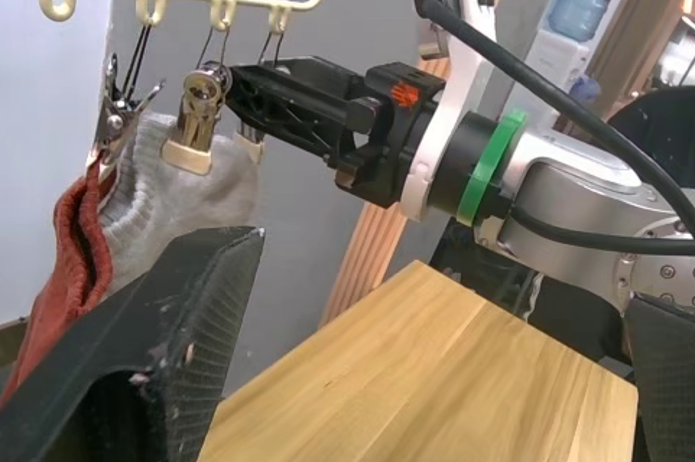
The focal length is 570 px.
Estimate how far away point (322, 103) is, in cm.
24.8
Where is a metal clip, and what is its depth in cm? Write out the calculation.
Location: (187, 149)
Edges: (184, 167), (210, 62)
Size in pixels = sqrt((210 - 184)^2 + (167 - 62)^2) = 108 px
Physical size: about 4.7 cm
Distance = focal length * physical size / size in pixels = 570 * 4.7 / 108 = 24.8 cm
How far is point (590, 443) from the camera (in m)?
0.539
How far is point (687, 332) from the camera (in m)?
0.087
